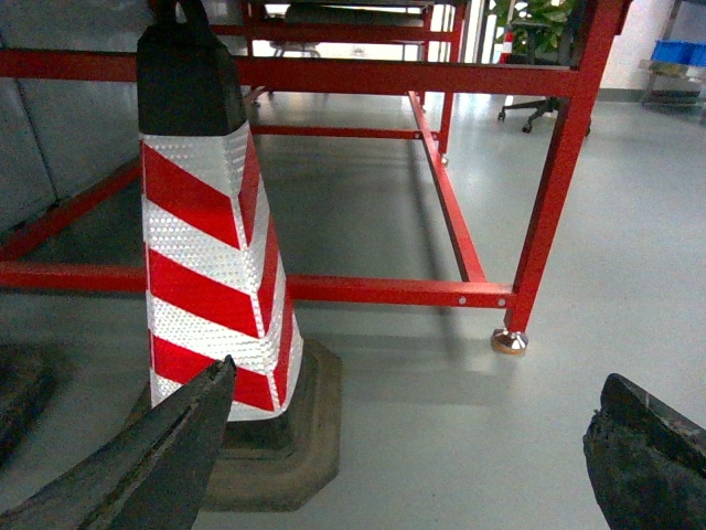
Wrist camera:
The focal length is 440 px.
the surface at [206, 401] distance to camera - 3 inches.
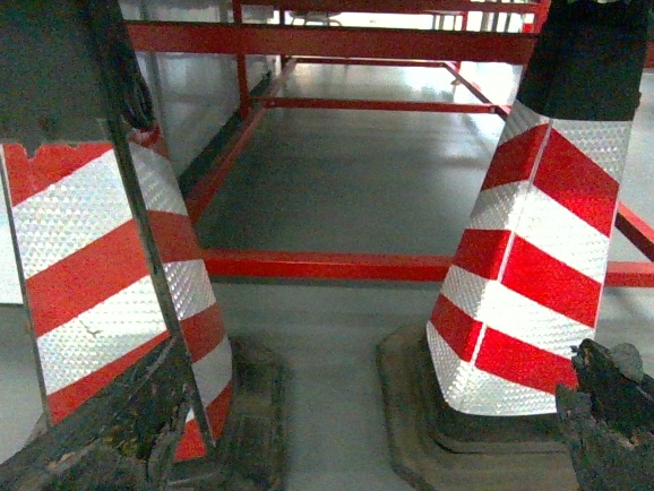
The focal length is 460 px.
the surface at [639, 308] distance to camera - 39 inches.
